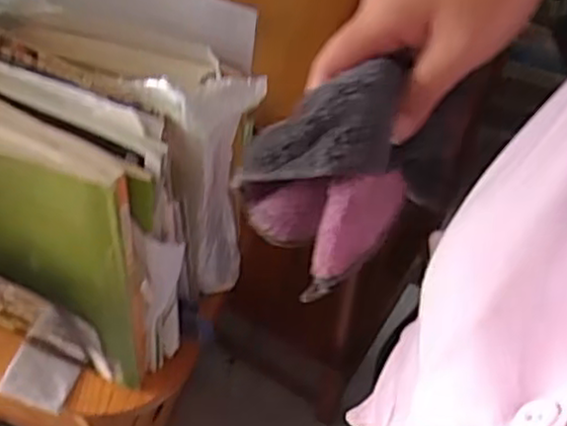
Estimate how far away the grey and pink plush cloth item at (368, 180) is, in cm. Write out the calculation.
Opposite edges: (270, 245), (473, 80)
True size ≈ 14.0 cm
Apparent size = √((473 − 270)² + (245 − 80)²) = 262 px
Focal length ≈ 720 px
Distance = focal length × true size ÷ apparent size = 720 × 14.0 ÷ 262 = 38.5 cm
